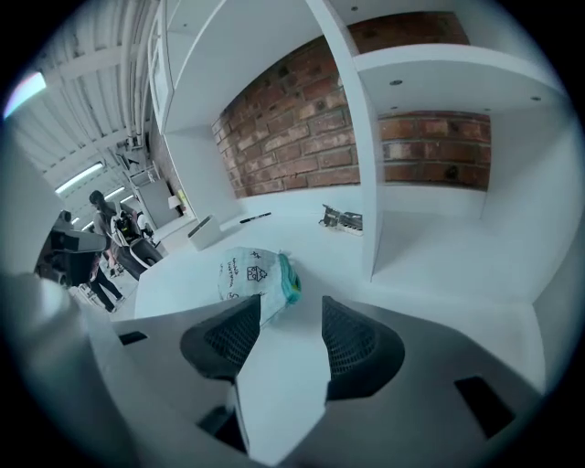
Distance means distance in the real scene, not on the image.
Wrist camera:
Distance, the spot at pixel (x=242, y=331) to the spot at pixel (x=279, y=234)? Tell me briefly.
0.328 meters or so.
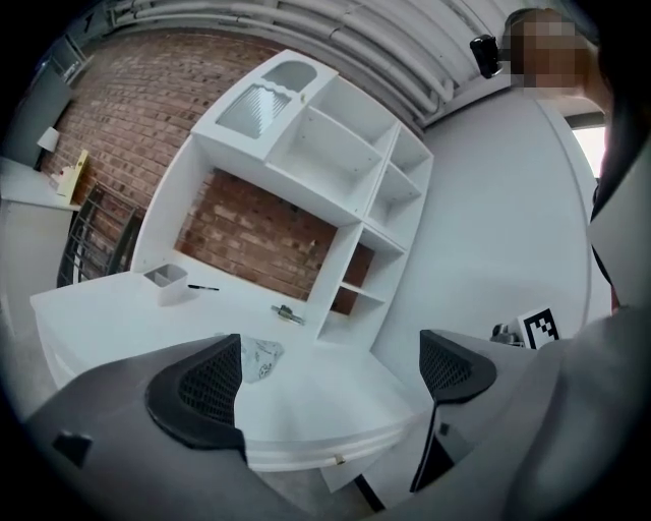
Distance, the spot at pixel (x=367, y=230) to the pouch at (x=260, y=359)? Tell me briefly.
0.559 meters or so.
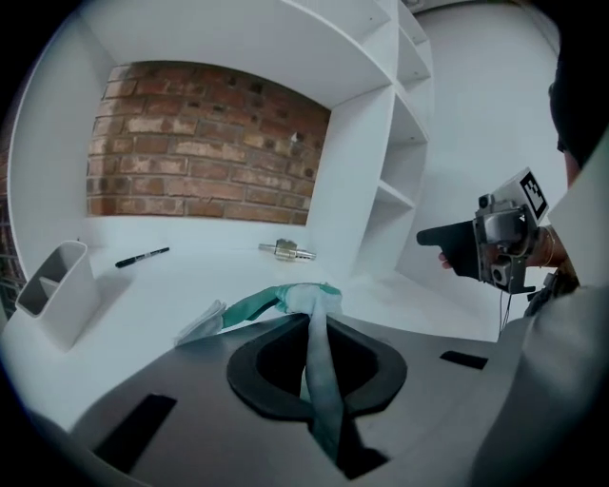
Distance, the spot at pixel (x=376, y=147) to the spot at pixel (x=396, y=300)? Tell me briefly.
0.373 meters or so.
